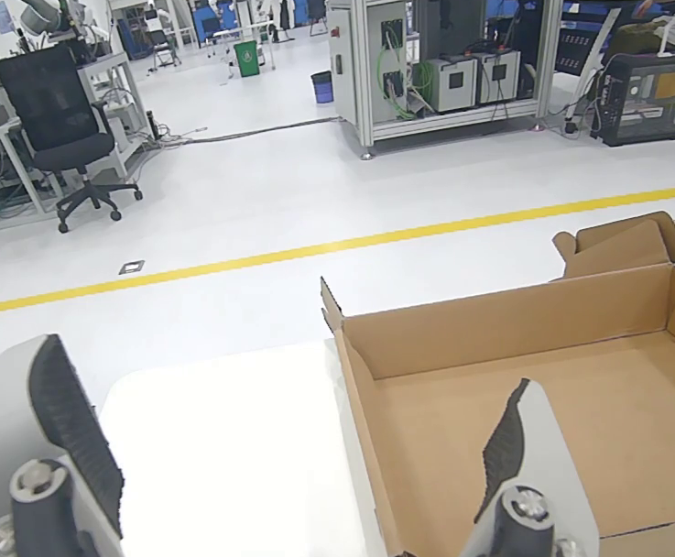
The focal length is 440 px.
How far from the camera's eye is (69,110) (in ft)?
9.141

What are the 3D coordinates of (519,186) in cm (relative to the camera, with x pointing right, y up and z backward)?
(94.3, 46.8, -249.9)

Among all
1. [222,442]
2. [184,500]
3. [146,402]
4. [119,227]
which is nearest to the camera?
[184,500]

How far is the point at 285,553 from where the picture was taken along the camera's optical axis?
0.932ft

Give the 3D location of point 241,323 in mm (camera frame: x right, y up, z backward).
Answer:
(-382, -177, -1728)

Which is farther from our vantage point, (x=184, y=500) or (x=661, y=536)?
(x=184, y=500)

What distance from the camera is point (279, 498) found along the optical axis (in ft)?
1.059

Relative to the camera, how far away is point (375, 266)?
1.974 m

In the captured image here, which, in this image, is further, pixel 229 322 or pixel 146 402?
pixel 229 322

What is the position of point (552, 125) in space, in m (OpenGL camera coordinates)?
(1.415, 0.995, -3.235)

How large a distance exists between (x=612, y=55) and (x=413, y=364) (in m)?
3.337

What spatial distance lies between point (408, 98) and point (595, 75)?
112.3 cm

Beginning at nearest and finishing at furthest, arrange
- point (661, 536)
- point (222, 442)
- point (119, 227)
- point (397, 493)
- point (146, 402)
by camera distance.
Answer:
point (661, 536) → point (397, 493) → point (222, 442) → point (146, 402) → point (119, 227)

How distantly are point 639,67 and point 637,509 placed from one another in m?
3.176

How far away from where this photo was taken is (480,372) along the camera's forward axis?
41.6 cm

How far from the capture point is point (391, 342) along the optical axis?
0.414 metres

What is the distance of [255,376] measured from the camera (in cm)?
44.4

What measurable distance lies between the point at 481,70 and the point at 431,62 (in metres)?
0.309

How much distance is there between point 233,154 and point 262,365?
337.4 cm

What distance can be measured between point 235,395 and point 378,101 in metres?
2.991

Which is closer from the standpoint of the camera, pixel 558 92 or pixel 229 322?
pixel 229 322

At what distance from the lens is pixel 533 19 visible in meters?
3.160

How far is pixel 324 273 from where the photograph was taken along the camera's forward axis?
77.61 inches
